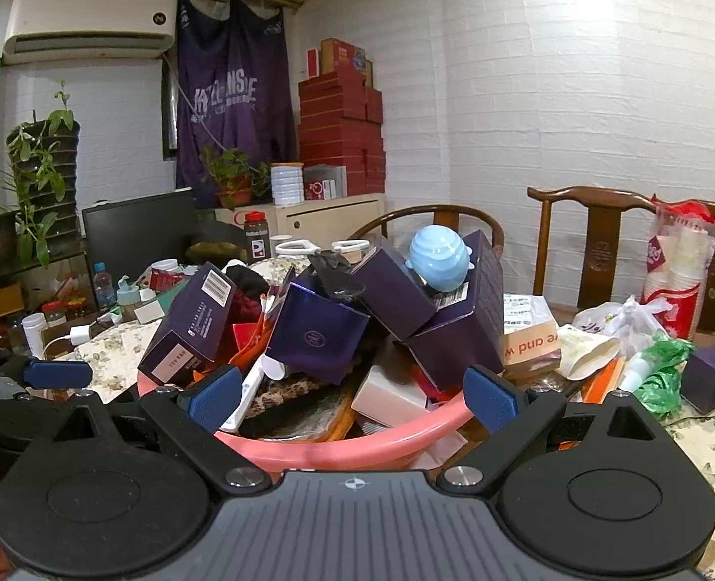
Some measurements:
Q1. Camera-to-blue jar seen at x=438, y=260 range (feet)?
A1. about 0.9 ft

Q2. Give me the depth of pixel x=320, y=173. Give it in feet.
A2. about 4.8 ft

Q3. Report the depth value at pixel x=263, y=120. Give it in feet.
A3. about 5.6 ft

Q4. So how far away from us is pixel x=171, y=272 in this picture (feet)?
A4. about 2.6 ft

Q5. please estimate depth for pixel x=194, y=290
Give it in feet.
A5. about 1.0 ft

